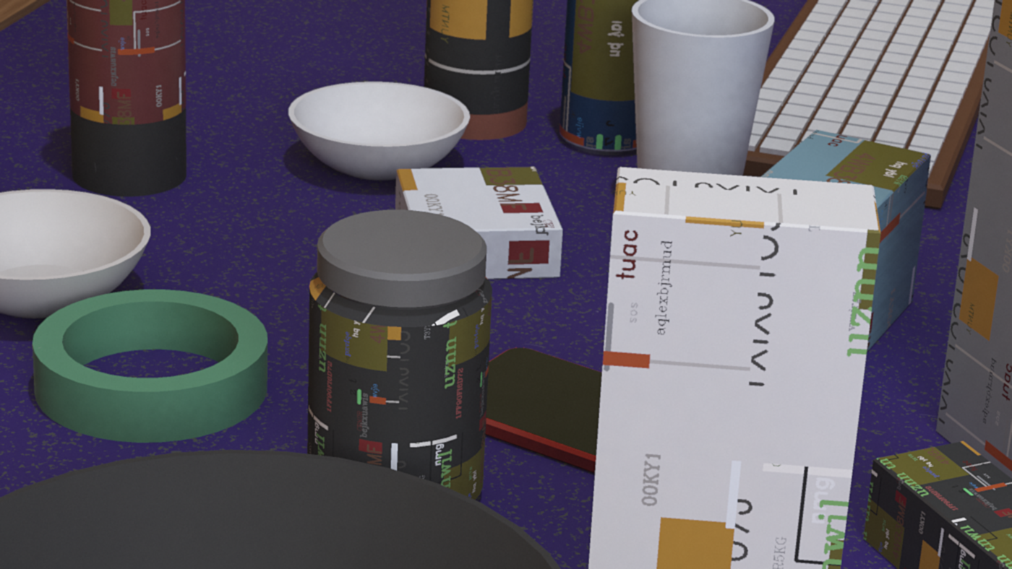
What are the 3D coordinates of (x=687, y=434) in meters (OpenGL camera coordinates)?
(0.062, -0.051, -0.823)

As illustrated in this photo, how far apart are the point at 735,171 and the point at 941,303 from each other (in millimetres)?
134

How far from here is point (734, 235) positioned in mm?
791

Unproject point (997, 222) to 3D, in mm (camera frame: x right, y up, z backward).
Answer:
(202, 26, -998)

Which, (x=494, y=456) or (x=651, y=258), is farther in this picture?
(x=494, y=456)

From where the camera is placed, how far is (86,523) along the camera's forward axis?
35.55 inches

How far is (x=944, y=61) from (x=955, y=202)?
0.624 ft

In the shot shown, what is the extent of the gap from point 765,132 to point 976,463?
0.42 m

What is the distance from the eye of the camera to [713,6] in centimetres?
126.6

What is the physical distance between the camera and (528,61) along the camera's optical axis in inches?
53.53

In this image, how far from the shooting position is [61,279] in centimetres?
108.9

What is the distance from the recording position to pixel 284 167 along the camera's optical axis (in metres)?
1.31

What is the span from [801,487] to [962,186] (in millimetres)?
534

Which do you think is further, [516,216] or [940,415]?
[516,216]

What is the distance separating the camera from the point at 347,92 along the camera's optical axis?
1.34 metres

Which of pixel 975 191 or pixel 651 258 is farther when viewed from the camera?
pixel 975 191

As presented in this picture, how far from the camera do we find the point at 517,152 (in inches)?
52.81

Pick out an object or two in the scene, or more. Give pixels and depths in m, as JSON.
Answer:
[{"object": "cup", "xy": [697, 82], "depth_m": 1.215}]
